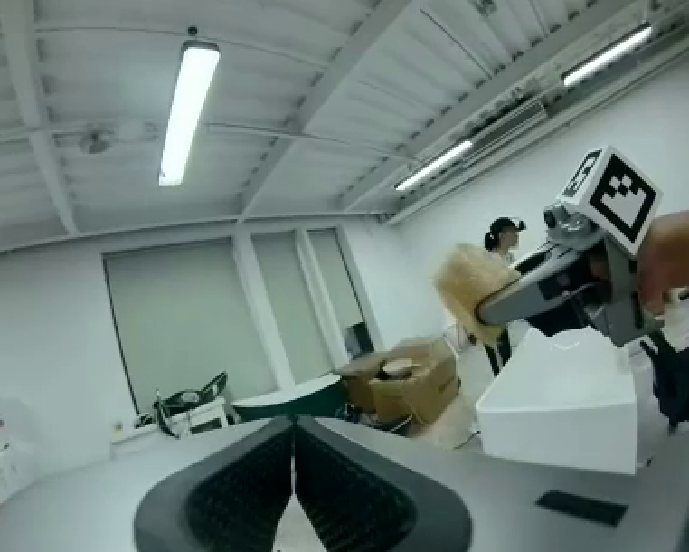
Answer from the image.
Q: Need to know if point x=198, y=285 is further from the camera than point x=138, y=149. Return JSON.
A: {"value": true}
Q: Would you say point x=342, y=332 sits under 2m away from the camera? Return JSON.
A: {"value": false}
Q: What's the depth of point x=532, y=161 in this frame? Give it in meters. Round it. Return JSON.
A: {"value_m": 3.9}
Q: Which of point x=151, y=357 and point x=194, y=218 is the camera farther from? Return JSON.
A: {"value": "point x=194, y=218"}
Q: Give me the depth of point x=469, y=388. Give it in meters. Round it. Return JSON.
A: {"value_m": 2.8}
